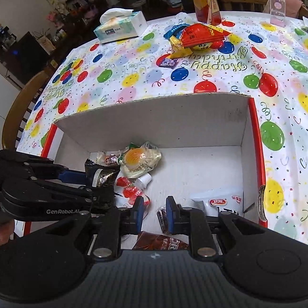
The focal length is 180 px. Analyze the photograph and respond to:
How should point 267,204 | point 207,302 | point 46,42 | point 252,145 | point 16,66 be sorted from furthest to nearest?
point 46,42
point 16,66
point 267,204
point 252,145
point 207,302

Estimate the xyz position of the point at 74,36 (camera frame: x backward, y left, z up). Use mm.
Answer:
(-2342, 1380, 2038)

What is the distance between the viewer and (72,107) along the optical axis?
0.42 metres

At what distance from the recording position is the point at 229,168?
23.4cm

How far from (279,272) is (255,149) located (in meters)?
0.12

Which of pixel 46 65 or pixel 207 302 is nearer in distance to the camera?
pixel 207 302

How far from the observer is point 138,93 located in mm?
353

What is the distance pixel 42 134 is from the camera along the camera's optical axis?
42.3 centimetres

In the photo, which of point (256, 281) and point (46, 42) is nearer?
point (256, 281)

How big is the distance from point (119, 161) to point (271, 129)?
24.5 centimetres

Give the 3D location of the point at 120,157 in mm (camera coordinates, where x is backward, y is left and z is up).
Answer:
(-267, 51, -5)

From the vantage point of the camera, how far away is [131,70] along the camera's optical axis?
40.0cm

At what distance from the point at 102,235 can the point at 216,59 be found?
39.0 centimetres

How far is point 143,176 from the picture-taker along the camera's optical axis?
255 mm

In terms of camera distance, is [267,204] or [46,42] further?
[46,42]

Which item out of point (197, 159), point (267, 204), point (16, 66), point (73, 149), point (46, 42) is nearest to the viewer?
point (267, 204)

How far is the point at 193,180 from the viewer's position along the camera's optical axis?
0.802 ft

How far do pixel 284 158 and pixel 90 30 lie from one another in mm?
3670

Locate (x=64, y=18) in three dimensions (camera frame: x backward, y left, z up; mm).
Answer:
(-2168, 1604, 2439)

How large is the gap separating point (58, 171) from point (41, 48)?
8.519 feet

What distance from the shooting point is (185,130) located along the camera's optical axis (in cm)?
23.2

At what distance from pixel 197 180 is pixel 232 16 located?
0.53m

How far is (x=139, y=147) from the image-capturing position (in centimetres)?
26.1
